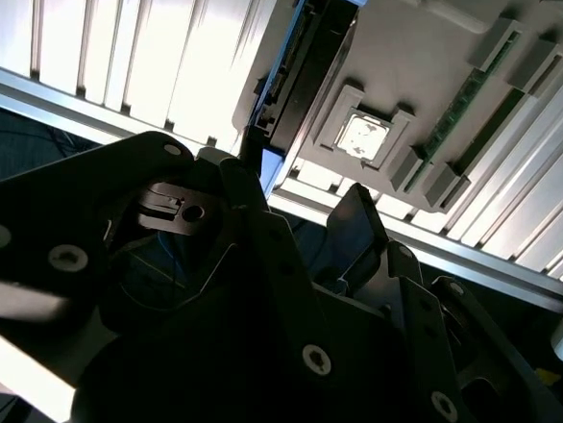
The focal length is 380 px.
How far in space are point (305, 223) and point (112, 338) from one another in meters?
1.291

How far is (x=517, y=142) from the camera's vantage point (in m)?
0.324

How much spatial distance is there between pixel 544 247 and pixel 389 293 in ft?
1.188

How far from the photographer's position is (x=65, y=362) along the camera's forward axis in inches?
2.37

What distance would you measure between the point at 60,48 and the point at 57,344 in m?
0.321

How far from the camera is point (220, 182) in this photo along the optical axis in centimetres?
11.1

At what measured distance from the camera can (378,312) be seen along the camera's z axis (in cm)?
9.4

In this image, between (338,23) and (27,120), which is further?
(27,120)

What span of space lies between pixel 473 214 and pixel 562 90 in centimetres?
12.4

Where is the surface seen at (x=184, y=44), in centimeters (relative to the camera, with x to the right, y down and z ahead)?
(-7.7, -13.2, 29.6)

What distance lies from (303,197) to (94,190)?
29.4cm

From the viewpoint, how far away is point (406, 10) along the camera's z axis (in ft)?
0.882

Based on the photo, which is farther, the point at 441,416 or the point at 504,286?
the point at 504,286

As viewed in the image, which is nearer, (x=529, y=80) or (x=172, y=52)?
(x=529, y=80)

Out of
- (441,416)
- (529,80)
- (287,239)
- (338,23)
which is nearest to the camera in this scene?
(441,416)

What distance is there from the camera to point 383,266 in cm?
11.4

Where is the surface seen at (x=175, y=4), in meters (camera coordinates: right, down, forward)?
(-0.080, -0.157, 0.281)

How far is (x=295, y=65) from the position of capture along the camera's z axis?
153 millimetres

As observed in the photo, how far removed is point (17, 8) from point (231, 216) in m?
0.315

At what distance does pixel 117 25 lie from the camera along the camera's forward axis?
291mm

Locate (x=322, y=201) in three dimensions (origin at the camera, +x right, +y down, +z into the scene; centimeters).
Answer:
(3.9, -1.0, 36.6)

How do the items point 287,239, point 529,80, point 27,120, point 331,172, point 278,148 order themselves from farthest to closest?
point 27,120, point 331,172, point 529,80, point 278,148, point 287,239

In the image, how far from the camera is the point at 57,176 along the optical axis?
78mm
